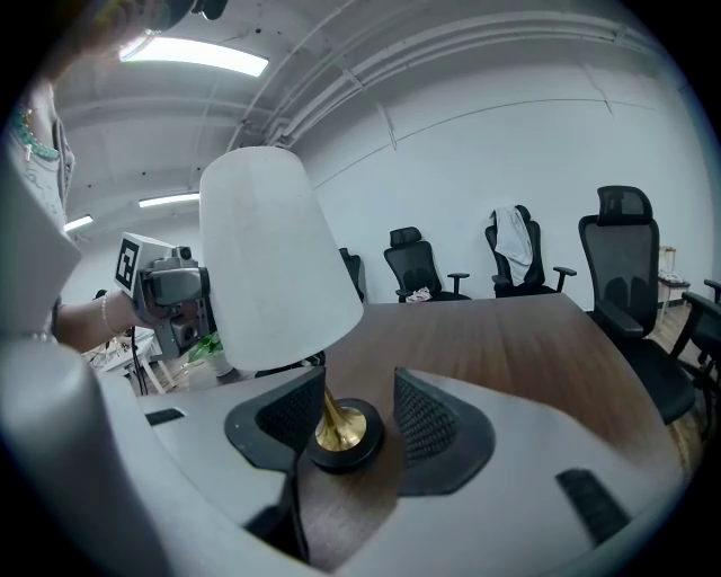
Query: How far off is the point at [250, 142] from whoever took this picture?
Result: 1.945 m
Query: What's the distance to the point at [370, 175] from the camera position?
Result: 1.847 m
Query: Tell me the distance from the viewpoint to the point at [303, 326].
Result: 0.121 m
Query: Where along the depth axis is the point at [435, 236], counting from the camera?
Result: 1.650 m
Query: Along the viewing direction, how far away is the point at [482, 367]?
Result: 0.276 m
